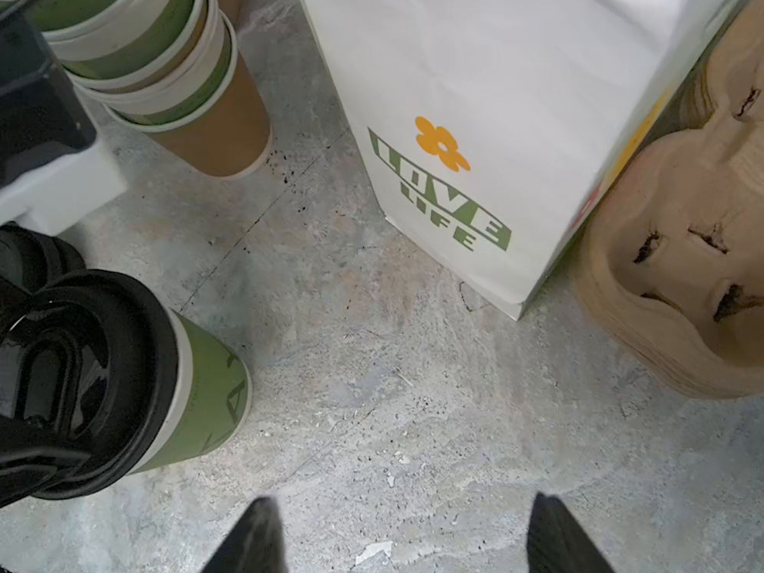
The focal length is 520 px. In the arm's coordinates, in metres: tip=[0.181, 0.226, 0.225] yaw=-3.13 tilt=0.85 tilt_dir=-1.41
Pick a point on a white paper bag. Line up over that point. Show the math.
White paper bag: pixel (506, 14)
Where the gripper would land: (458, 472)
Error right in the picture ≈ 0.025 m
Error up in the picture ≈ 0.087 m
Picture right, in the arm's axes = (cos(yaw), sin(yaw)) = (cos(-3.13), sin(-3.13)) = (-1.000, -0.012)
Picture up, in the arm's axes = (-sin(yaw), cos(yaw)) = (0.012, -1.000)
Move = error right × picture right + error up × picture up = 0.025 × (-1.000, -0.012) + 0.087 × (0.012, -1.000) = (-0.024, -0.087) m
Goal = tip + move = (0.181, 0.226) + (-0.024, -0.087) = (0.157, 0.139) m
Length of the move = √((-0.024)² + (-0.087)²) = 0.090 m
Lined up to begin with (within 0.02 m)? 0.090 ≥ 0.02, so no
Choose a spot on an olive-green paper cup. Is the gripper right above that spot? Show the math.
Olive-green paper cup: pixel (209, 392)
Where the gripper would land: (458, 472)
Error right in the picture ≈ -0.125 m
Error up in the picture ≈ 0.037 m
Picture right, in the arm's axes = (cos(yaw), sin(yaw)) = (cos(-3.13), sin(-3.13)) = (-1.000, -0.012)
Picture up, in the arm's axes = (-sin(yaw), cos(yaw)) = (0.012, -1.000)
Move = error right × picture right + error up × picture up = -0.125 × (-1.000, -0.012) + 0.037 × (0.012, -1.000) = (0.125, -0.035) m
Goal = tip + move = (0.181, 0.226) + (0.125, -0.035) = (0.306, 0.191) m
Length of the move = √(0.125² + (-0.035)²) = 0.130 m
Lined up (within 0.02 m)? 0.130 ≥ 0.02, so no
